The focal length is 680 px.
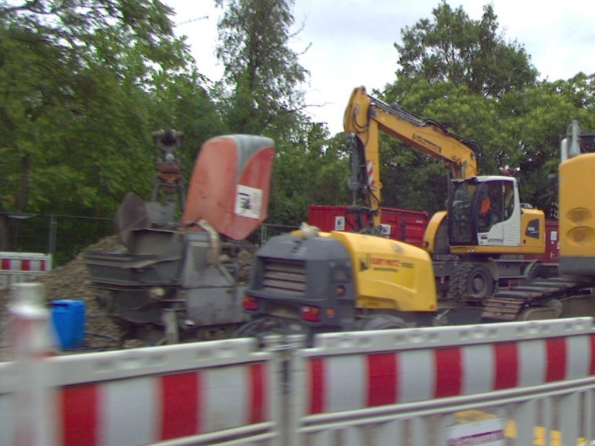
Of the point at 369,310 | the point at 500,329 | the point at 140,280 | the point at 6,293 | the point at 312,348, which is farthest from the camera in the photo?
the point at 6,293

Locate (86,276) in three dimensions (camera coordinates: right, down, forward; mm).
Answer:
(-2643, 663, 9293)

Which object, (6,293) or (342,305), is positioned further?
(6,293)

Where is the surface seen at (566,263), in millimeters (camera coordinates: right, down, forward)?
(3589, 521, 8699)

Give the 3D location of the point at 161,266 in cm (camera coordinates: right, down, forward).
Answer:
(-162, 52, 874)

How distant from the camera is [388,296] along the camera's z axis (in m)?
7.94

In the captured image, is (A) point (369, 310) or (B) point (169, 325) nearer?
(A) point (369, 310)

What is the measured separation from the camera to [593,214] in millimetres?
8389

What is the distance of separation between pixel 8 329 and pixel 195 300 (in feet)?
11.9

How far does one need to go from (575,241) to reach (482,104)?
51.3 feet

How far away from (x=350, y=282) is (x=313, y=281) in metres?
0.44

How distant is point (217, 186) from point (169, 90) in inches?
576

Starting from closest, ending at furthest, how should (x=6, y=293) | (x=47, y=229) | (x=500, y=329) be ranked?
(x=500, y=329)
(x=6, y=293)
(x=47, y=229)

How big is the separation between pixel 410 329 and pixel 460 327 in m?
2.24

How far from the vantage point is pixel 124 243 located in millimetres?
9540

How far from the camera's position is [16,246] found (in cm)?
2248

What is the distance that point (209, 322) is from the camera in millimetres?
9347

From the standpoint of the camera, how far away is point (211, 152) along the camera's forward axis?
9.98 m

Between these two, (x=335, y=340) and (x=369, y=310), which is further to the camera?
(x=369, y=310)

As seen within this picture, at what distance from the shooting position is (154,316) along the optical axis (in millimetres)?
8938

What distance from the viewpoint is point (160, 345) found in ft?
28.9

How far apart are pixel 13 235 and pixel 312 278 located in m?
15.8

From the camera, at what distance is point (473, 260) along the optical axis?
1700 cm
